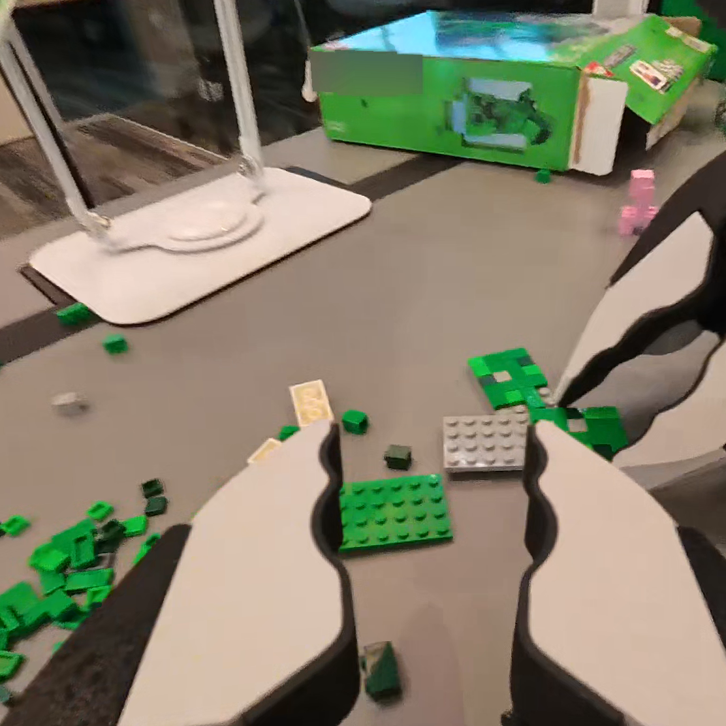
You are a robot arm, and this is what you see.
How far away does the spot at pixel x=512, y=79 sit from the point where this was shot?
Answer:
approximately 46.6 centimeters
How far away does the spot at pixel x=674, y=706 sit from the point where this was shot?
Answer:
approximately 5.2 centimeters
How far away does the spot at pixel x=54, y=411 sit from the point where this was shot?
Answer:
approximately 30.5 centimeters
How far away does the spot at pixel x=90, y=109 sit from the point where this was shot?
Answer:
approximately 370.0 centimeters
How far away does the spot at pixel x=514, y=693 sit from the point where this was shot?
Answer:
approximately 6.7 centimeters
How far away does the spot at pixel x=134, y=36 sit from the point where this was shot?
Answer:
approximately 366.5 centimeters
